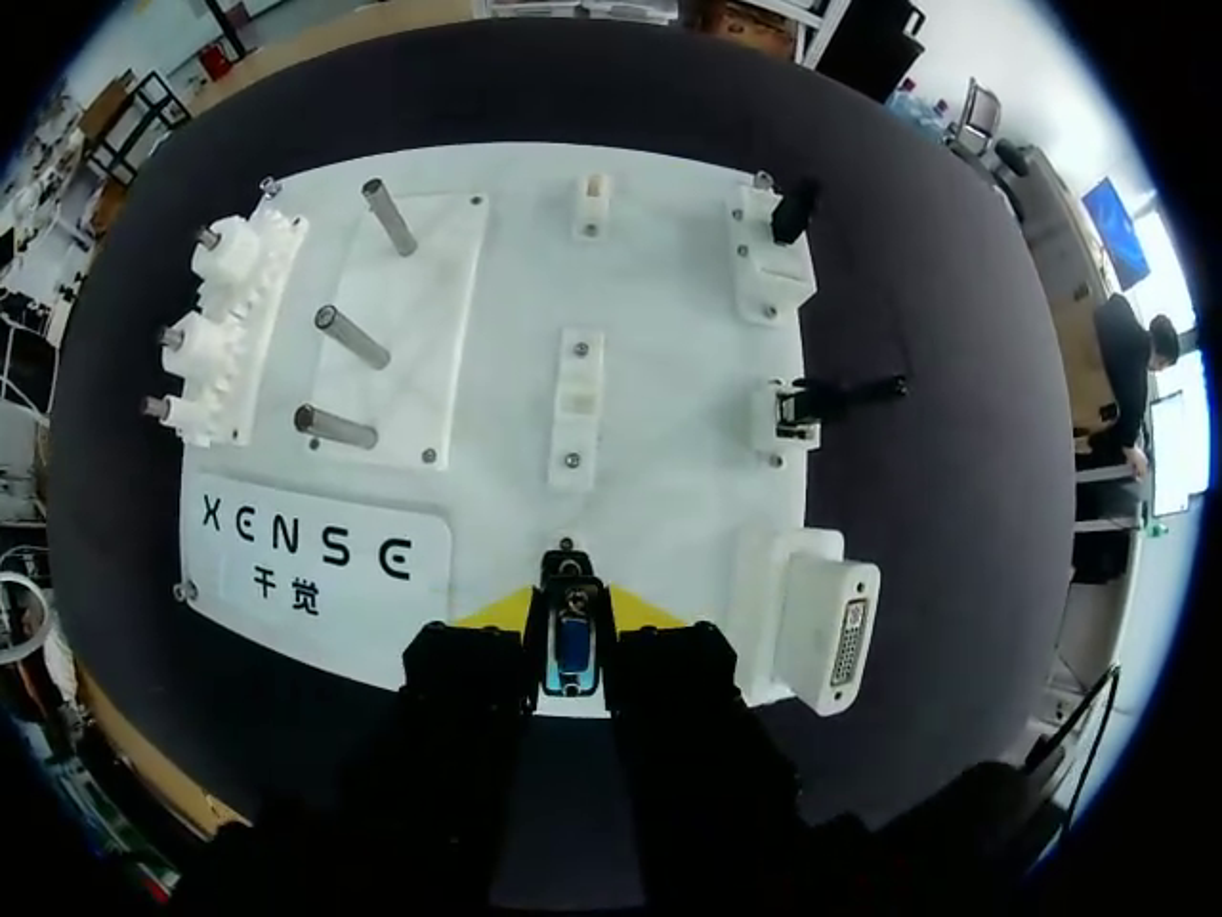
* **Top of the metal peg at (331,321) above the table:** 56 millimeters
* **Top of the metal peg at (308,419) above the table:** 56 millimeters
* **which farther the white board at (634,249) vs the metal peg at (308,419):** the white board
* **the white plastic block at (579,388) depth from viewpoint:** 141 millimeters
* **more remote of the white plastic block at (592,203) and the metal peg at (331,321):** the white plastic block
